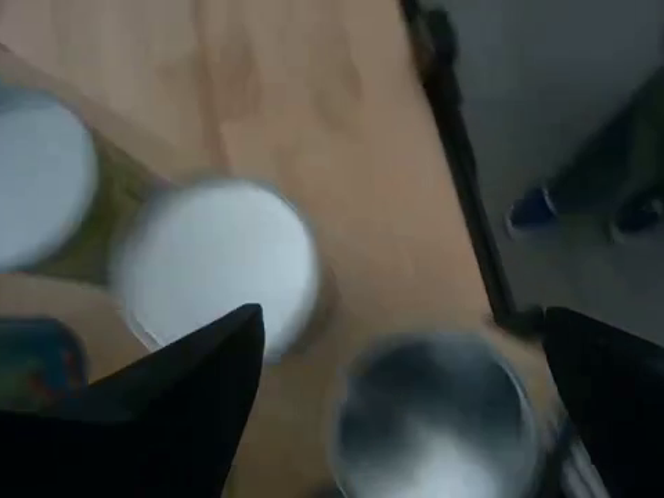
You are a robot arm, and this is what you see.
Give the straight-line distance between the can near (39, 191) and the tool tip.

About 143 millimetres.

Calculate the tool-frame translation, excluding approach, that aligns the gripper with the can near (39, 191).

129 millimetres to the left, then 22 millimetres up.

